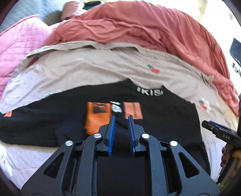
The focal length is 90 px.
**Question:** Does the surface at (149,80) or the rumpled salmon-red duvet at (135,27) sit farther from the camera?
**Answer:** rumpled salmon-red duvet at (135,27)

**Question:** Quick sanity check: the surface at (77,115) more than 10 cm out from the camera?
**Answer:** yes

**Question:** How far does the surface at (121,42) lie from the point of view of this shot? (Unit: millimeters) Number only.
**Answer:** 418

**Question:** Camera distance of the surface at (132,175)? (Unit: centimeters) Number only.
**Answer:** 12.0

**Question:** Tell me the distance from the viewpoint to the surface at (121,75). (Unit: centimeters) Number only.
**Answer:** 29.9

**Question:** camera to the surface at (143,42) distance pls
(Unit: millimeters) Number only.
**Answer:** 478

